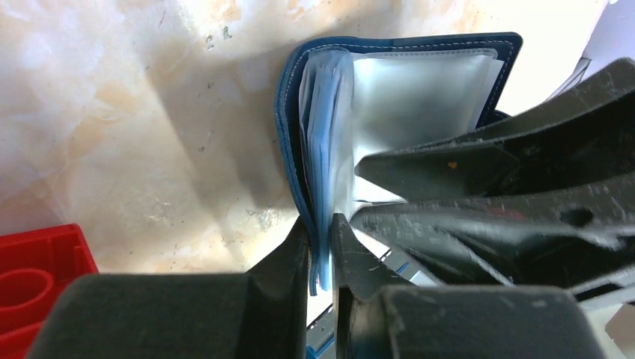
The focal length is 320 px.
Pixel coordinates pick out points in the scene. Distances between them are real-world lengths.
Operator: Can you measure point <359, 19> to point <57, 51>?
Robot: ~118 mm.
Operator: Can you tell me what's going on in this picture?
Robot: A dark gripper is holding the edge of a dark blue stitched holder with clear plastic sleeves, above a cream and tan mottled surface with a red plastic item at the left.
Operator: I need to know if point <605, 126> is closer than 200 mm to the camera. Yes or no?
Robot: Yes.
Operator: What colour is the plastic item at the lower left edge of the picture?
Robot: Red
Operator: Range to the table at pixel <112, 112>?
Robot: ~101 mm.
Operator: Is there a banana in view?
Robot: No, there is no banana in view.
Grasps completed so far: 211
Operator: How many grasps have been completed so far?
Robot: 211 grasps have been completed so far.
